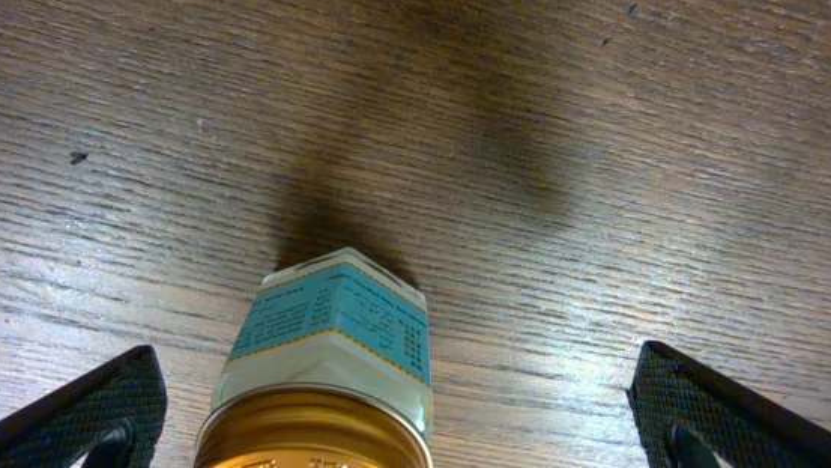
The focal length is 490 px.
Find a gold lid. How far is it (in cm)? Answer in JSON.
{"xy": [286, 428], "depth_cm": 7.0}
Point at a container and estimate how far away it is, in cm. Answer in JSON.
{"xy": [322, 392], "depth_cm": 7.5}
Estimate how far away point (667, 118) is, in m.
0.101
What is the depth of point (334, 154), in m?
0.105
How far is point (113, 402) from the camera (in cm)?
8.0
